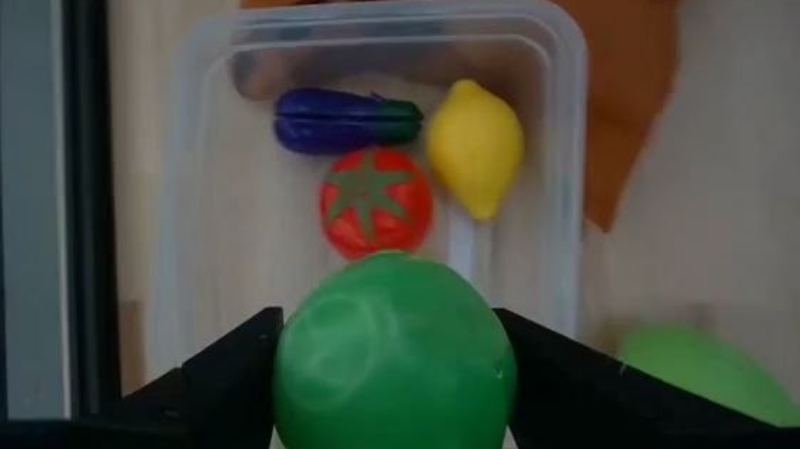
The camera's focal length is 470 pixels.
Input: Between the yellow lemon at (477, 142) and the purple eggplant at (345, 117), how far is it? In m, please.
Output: My estimate is 0.064 m.
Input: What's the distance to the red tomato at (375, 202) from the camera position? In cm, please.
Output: Looks like 19.9 cm.
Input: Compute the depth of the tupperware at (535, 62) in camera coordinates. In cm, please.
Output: I'd estimate 18.2 cm.
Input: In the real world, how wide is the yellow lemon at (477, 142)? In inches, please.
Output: The yellow lemon at (477, 142): about 1.8 in.
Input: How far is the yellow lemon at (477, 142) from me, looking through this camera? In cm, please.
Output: About 19.9 cm.
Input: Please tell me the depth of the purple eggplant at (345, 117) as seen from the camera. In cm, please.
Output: About 22.3 cm from the camera.
